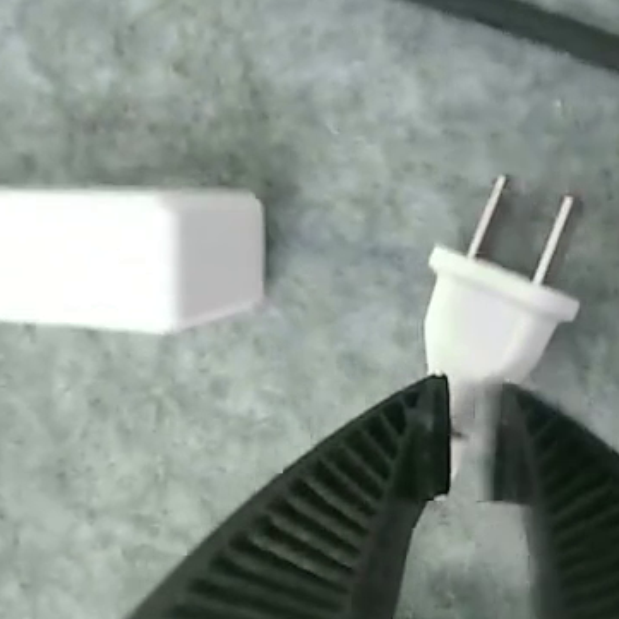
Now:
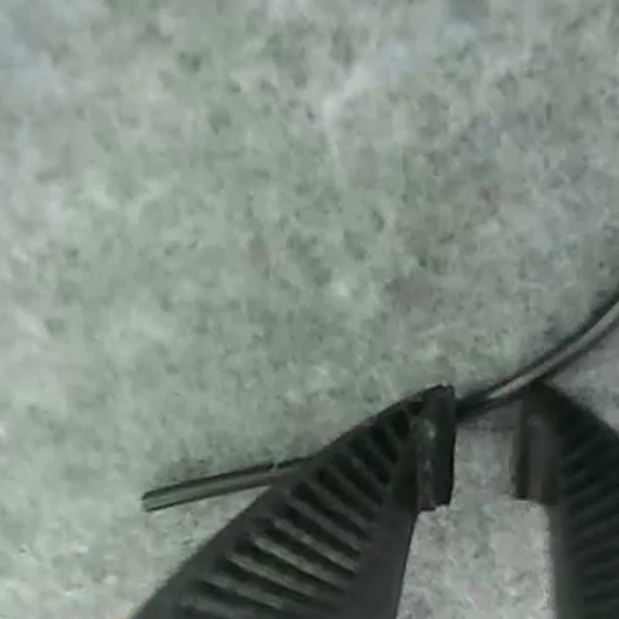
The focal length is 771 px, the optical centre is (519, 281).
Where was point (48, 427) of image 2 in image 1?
out of view
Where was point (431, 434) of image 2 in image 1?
on the gripper
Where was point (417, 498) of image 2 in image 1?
on the gripper
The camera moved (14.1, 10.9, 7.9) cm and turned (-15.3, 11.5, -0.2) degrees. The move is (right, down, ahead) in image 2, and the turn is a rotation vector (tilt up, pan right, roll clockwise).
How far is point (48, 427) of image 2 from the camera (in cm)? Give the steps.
In image 1: out of view, so can't triangulate
Depth by eye ≈ 12.0 cm
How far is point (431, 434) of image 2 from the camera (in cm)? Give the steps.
In image 1: it moves with the camera, so can't triangulate
Depth by eye ≈ 11.0 cm
